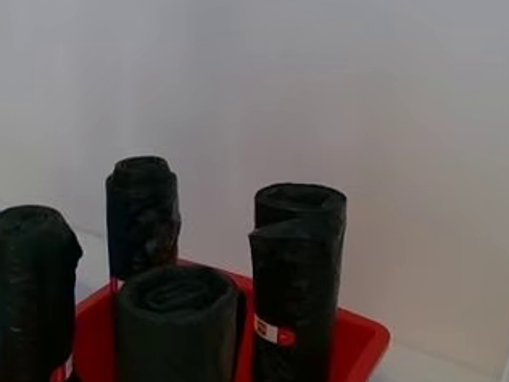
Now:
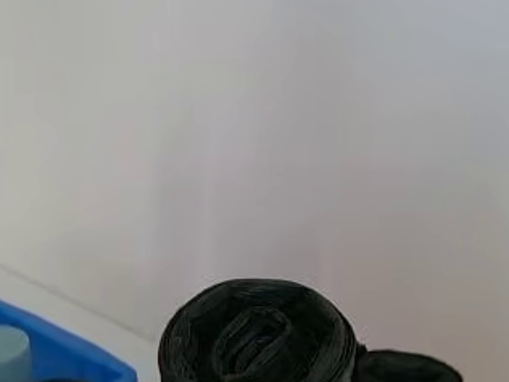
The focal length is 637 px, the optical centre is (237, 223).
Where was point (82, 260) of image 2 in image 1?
[10, 161]
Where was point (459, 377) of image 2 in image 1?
[344, 196]
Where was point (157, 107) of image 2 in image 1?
[77, 8]
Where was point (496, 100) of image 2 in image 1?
out of view
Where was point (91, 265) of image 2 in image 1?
[18, 165]
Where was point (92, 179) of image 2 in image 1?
[16, 82]
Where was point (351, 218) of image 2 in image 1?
[258, 100]
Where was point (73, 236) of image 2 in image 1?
out of view
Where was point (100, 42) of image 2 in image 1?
out of view
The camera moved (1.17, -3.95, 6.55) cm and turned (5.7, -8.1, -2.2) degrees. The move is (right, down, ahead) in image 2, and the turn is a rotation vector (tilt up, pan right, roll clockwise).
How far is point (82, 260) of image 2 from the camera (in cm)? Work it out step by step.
In image 1: (10, 161)
Lens distortion: small
Without the rotation = (10, 161) rotated by (-5.7, 8.1, 2.2) degrees = (109, 219)
Disparity in y = 219 − 260 = -41 px
Pixels from centre = 219 − 223 = -4 px
Depth = (focal length × move down − pixels from centre × move ahead) / disparity = (637 × (-3.95) − (-4) × 6.55) / (-41) = (-2516.15 − (-26.2)) / (-41) = -2489.95 / (-41) = 60.7 cm
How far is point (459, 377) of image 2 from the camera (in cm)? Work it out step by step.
In image 1: (344, 196)
Lens distortion: small
Without the rotation = (344, 196) rotated by (-5.7, 8.1, 2.2) degrees = (439, 266)
Disparity in y = 266 − 377 = -111 px
Pixels from centre = 266 − 223 = 43 px
Depth = (focal length × move down − pixels from centre × move ahead) / disparity = (637 × (-3.95) − 43 × 6.55) / (-111) = (-2516.15 − 281.65) / (-111) = -2797.8 / (-111) = 25.2 cm
